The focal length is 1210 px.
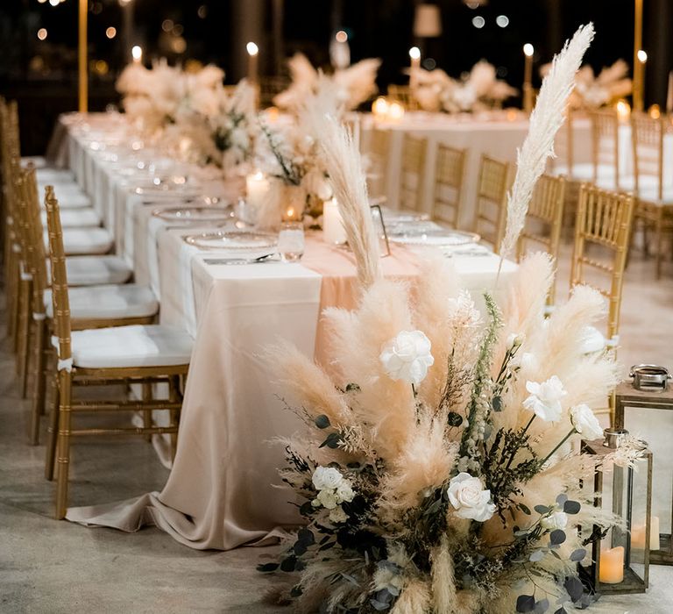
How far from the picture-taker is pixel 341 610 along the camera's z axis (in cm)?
274

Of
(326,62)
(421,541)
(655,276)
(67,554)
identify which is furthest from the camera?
(326,62)

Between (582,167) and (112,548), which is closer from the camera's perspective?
(112,548)

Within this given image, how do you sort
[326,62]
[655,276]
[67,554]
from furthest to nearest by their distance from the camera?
[326,62], [655,276], [67,554]

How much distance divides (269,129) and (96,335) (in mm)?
929

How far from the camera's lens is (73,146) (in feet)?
27.4

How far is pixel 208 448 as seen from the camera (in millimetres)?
3279

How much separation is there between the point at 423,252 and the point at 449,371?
30 centimetres

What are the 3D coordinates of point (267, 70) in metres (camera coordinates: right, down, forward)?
(-0.83, -2.85, 14.60)

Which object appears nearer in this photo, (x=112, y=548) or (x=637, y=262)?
(x=112, y=548)

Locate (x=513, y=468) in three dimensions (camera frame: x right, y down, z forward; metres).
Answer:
(0.39, 0.35, 2.64)

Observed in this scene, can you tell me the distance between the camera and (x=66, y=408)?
350 cm

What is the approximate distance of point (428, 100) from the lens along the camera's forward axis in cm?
923

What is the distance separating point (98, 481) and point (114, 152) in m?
3.38

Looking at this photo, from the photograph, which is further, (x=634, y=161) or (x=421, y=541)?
(x=634, y=161)

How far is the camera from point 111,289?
445 centimetres

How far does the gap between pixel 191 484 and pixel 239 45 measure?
10440 mm

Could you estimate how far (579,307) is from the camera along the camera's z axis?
8.42ft

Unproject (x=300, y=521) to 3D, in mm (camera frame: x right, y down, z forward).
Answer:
(-101, 593, 3354)

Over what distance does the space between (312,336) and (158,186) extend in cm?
224

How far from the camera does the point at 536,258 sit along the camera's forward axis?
2674 mm

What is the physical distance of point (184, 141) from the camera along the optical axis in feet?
20.6

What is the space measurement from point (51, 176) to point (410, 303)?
5.71m
